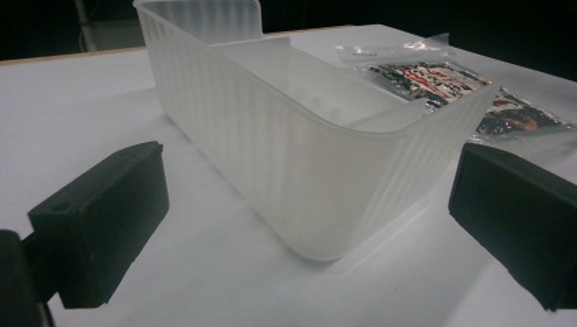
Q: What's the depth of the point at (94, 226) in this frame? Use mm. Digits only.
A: 59
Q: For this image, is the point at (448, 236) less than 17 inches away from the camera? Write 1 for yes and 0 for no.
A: 1
